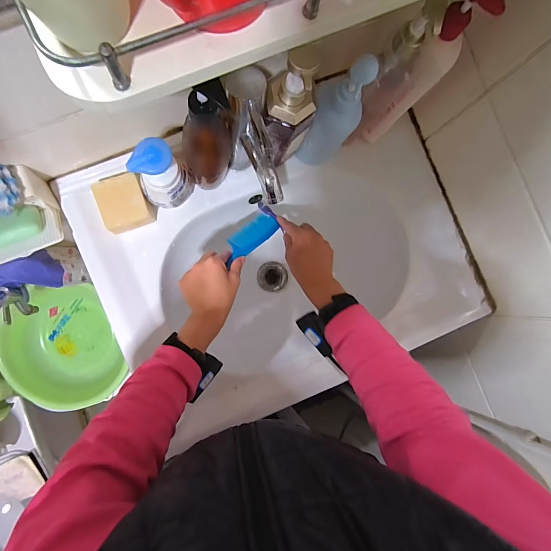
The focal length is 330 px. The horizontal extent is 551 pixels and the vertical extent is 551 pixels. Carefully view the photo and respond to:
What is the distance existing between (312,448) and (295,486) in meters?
0.04

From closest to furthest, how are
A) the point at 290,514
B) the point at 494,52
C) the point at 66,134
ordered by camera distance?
1. the point at 290,514
2. the point at 494,52
3. the point at 66,134

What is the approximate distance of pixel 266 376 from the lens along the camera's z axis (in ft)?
1.82

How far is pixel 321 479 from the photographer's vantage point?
0.793 ft

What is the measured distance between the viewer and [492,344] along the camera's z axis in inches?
25.97

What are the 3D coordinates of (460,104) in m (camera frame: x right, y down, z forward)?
(0.270, -0.251, 0.534)

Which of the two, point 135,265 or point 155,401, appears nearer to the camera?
point 155,401

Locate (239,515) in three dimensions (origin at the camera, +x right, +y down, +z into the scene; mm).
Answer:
(-26, 170, 222)

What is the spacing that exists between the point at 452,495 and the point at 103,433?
312 millimetres

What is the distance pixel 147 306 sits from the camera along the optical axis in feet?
1.71

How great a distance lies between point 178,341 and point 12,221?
0.32m

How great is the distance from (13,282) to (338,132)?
2.037ft

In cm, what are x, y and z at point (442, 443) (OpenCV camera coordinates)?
(15.5, 16.0, 32.0)

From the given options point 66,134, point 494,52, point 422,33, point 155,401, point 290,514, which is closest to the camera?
point 290,514

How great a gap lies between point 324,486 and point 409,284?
44.5cm

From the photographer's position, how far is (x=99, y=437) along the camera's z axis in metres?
0.30

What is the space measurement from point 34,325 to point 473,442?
0.96 m

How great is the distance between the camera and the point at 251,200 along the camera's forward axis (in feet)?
1.98

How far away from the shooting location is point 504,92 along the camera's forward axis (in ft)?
1.55

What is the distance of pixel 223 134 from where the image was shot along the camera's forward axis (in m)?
0.47

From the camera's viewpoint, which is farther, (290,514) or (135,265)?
(135,265)

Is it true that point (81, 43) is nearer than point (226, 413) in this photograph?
Yes

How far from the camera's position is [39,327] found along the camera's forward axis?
2.691 ft
